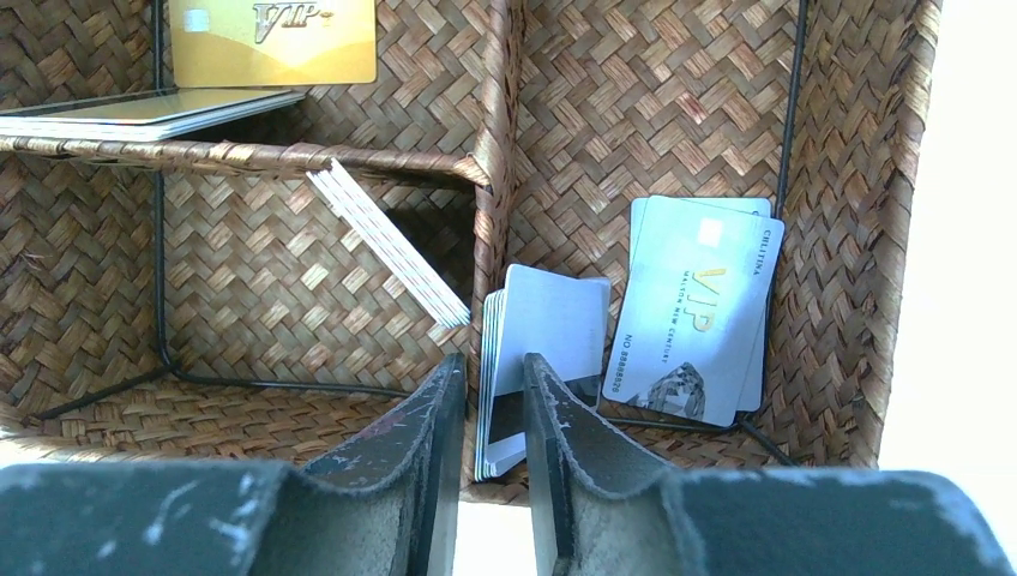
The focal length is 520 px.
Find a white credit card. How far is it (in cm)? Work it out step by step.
Position in the image: (704, 263)
Edge pixels: (669, 412), (716, 208)
Size in pixels = √((716 - 669)² + (412 - 208)²) = 209 px
Actual size ≈ 8.4 cm
Distance = focal length · actual size / size in pixels = 520 · 8.4 / 209 = 20.9 cm
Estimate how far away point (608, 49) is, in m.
0.205
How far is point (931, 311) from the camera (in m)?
0.209
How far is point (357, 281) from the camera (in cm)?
22.1
